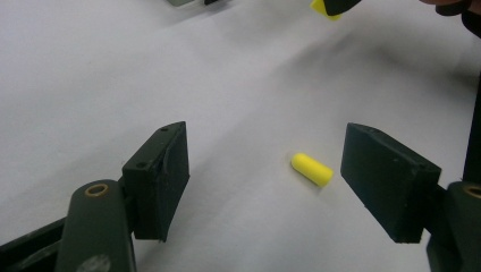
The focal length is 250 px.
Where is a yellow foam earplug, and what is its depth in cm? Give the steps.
Location: (310, 167)
Edges: (291, 158), (329, 179)
Apparent span = sqrt((329 - 291)^2 + (179 - 158)^2) = 43 px
Real span: about 2.5 cm
Distance = focal length * real span / apparent span = 250 * 2.5 / 43 = 14.5 cm
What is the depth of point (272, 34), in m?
0.21
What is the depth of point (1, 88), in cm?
12.2
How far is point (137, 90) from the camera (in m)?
0.15
